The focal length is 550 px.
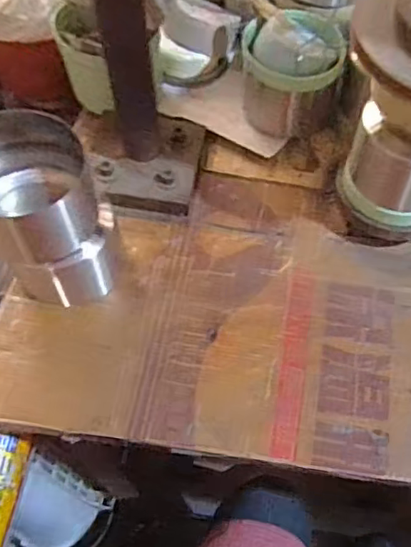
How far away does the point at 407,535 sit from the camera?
3.105 feet

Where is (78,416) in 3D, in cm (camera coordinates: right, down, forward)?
(-11.0, 12.7, 48.5)

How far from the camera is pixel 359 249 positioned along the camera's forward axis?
56.9 centimetres

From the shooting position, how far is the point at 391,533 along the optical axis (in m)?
0.954

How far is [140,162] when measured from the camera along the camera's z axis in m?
0.606

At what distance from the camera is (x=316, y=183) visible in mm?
618

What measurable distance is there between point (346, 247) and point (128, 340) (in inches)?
9.47

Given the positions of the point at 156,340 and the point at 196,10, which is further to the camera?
the point at 196,10

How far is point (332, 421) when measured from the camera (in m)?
0.473

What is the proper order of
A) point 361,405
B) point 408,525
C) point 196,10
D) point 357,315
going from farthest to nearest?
1. point 408,525
2. point 196,10
3. point 357,315
4. point 361,405

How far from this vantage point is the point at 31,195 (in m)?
0.534

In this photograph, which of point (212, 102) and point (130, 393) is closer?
point (130, 393)

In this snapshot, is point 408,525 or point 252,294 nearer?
point 252,294

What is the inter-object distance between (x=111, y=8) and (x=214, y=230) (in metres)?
0.211

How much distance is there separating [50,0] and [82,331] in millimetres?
363

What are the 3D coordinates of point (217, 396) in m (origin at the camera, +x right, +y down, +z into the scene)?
(0.012, 0.112, 0.490)

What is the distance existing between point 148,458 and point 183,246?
0.659 meters

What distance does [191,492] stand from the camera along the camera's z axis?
1.079 metres

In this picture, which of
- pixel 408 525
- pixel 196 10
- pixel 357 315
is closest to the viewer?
pixel 357 315

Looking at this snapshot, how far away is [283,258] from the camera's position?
1.867 feet

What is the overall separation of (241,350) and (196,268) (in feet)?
0.328

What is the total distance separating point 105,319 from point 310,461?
23.6 cm

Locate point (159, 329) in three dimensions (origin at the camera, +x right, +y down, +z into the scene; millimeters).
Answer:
(-42, 56, 530)
